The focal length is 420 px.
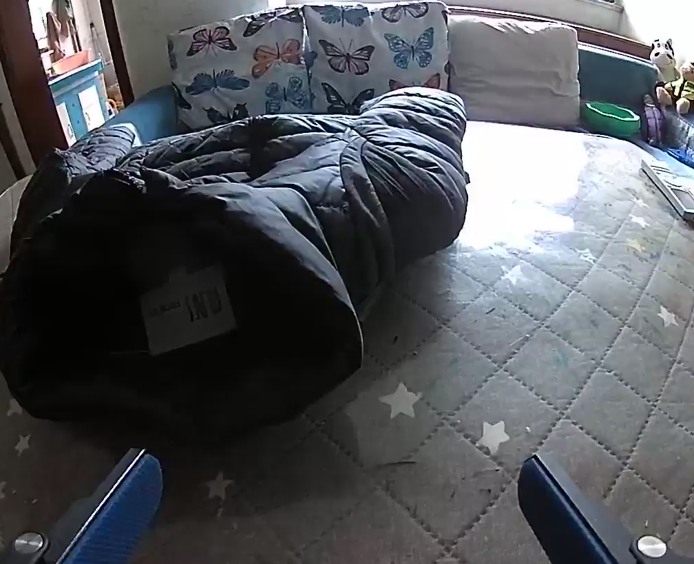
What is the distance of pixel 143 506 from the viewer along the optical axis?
3.61 inches

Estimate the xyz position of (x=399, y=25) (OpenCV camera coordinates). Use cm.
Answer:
(18.4, -89.5, 127.3)

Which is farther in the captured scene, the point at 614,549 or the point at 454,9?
the point at 454,9

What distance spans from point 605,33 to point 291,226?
83.99 inches

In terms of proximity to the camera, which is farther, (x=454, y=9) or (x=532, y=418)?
(x=454, y=9)

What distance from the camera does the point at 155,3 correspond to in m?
1.338

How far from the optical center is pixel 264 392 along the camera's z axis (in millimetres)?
189

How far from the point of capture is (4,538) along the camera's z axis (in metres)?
0.147

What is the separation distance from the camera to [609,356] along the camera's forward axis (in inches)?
9.12

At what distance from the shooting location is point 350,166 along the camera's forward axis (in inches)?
9.76

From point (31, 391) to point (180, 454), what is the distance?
3.47 inches

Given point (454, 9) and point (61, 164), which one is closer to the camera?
point (61, 164)

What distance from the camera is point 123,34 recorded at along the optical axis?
55.20 inches

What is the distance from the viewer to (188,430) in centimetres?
18.7

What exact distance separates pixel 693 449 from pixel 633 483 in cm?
5.5

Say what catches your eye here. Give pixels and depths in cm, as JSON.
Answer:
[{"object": "coat", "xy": [226, 238], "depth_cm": 16.1}, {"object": "white label", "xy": [191, 314], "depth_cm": 20.2}]

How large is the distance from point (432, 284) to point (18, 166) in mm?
2361

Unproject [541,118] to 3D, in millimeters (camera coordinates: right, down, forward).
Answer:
(701, -607, 1346)
